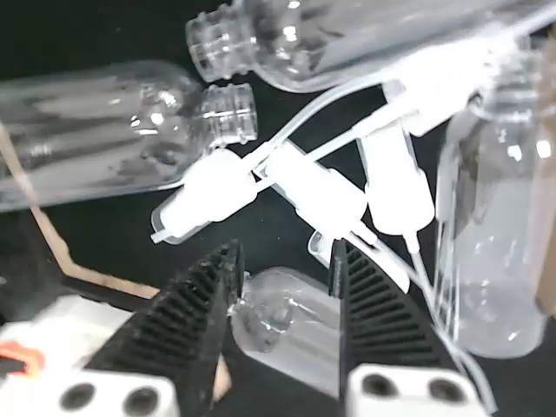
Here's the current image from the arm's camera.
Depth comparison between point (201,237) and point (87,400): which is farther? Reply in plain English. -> I think point (201,237).
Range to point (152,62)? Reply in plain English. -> Somewhere near 14.2 centimetres.
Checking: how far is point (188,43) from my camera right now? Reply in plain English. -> 13.9 centimetres or so.
